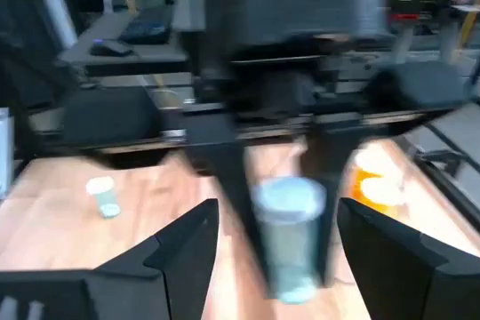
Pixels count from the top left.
The white cap at (x=100, y=185) sits 0.37 m from the gripper's fingertips.
